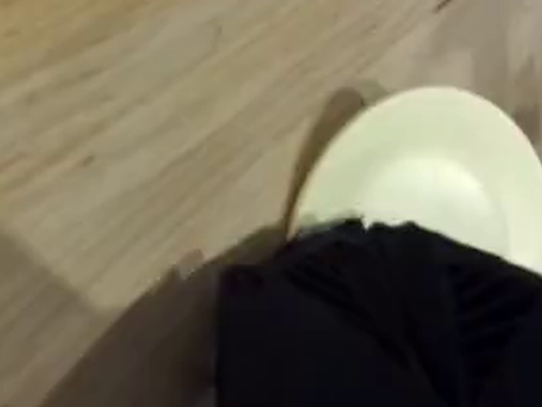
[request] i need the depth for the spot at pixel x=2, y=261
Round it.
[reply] Its depth is about 12 centimeters.
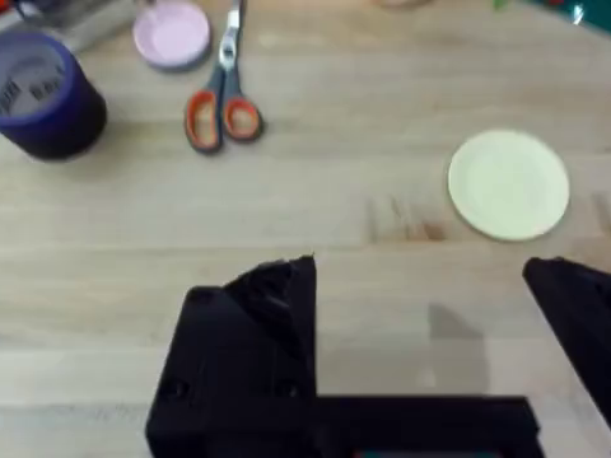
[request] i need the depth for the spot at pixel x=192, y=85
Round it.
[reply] Its depth is about 50 centimeters.
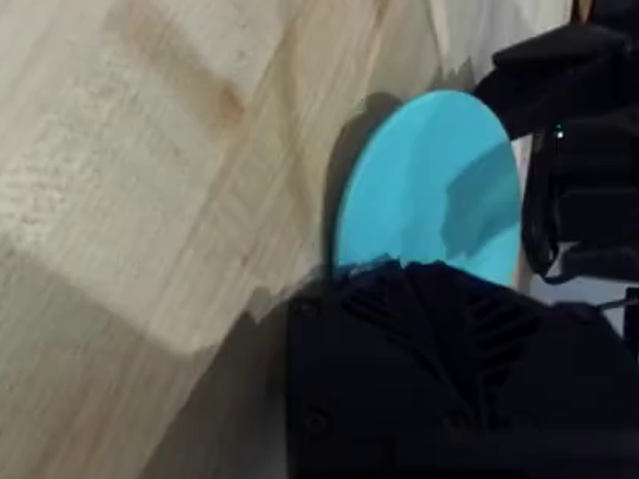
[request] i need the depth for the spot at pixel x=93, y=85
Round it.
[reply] Its depth is about 11 centimeters.
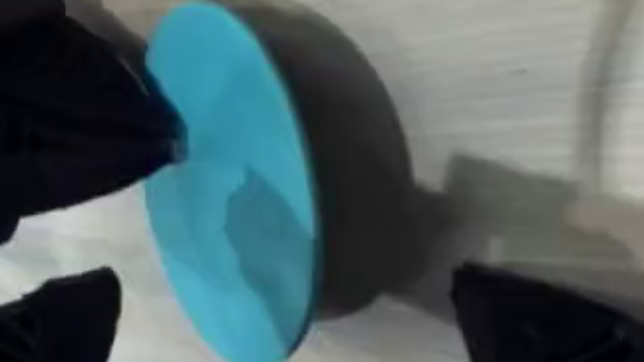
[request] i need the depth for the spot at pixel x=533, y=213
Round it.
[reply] Its depth is about 19 centimeters.
